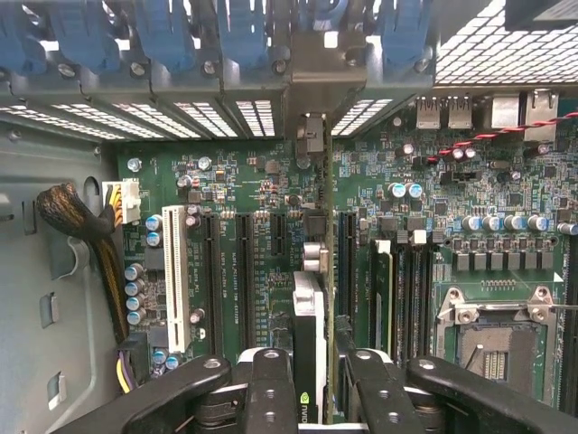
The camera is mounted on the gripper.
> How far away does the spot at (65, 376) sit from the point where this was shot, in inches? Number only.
6.7
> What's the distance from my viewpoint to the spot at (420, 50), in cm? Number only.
9.3
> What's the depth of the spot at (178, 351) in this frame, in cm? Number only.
20.8
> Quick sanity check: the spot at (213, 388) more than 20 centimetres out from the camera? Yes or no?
No.
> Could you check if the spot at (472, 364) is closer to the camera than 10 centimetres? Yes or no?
No.
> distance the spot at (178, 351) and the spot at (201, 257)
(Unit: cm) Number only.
5.7
